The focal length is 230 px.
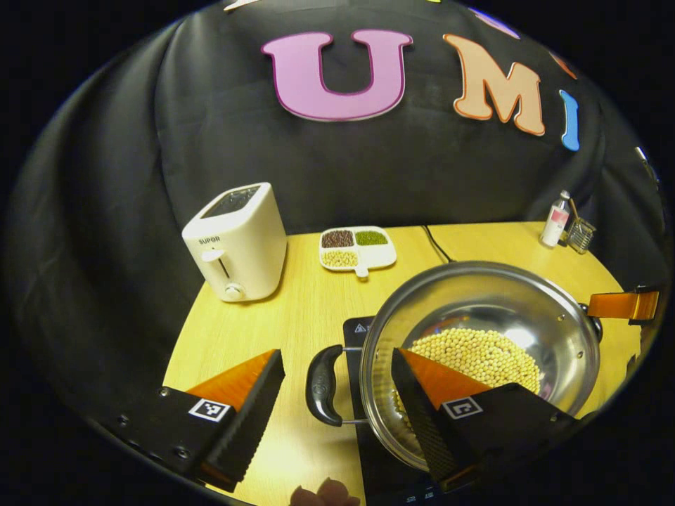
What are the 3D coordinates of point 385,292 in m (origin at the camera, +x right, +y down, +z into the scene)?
(0.080, 0.075, 0.363)

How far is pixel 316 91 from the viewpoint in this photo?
32.9cm

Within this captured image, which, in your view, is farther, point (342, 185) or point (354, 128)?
point (342, 185)

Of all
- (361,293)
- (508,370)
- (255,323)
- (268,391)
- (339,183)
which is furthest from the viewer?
(339,183)

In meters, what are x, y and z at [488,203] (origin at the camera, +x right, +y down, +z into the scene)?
(0.421, -0.160, 0.514)

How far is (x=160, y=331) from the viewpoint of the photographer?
37.1cm

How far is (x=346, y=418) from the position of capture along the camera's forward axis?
0.176 meters

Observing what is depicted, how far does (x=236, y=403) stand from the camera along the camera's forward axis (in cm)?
7.0

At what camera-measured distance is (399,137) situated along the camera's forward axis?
1.338 ft

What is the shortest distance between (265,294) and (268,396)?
0.866 ft

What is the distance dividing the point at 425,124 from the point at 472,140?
13.4 centimetres

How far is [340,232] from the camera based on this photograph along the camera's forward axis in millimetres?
509

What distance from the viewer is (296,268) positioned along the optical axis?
0.429 metres

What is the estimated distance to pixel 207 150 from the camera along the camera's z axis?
1.240ft

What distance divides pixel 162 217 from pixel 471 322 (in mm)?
593

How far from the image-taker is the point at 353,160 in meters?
0.443

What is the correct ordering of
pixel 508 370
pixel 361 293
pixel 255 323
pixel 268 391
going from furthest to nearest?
pixel 361 293
pixel 255 323
pixel 508 370
pixel 268 391

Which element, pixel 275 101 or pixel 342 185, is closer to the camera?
pixel 275 101

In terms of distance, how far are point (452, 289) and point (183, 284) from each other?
1.811ft

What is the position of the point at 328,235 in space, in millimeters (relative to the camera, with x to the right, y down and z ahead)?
(-21, -46, 502)

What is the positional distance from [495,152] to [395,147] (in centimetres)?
27.9

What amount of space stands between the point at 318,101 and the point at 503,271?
17.53 inches

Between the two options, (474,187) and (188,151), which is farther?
(474,187)
